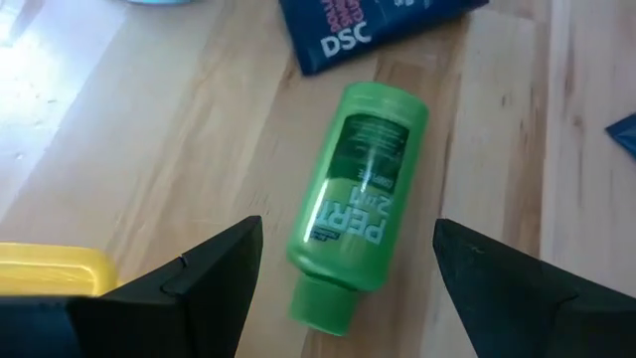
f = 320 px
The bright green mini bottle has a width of 3.7 cm.
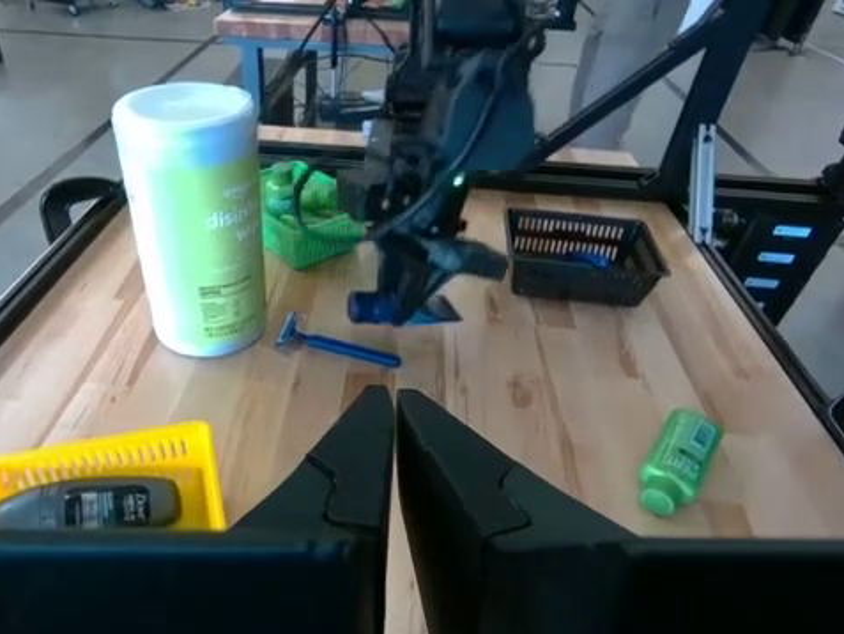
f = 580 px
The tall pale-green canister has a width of 9.8 cm.
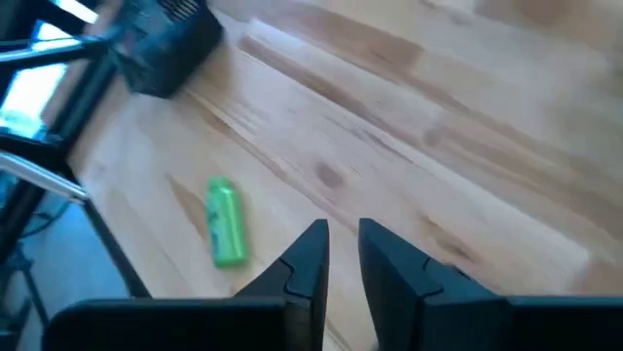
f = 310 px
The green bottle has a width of 3.6 cm.
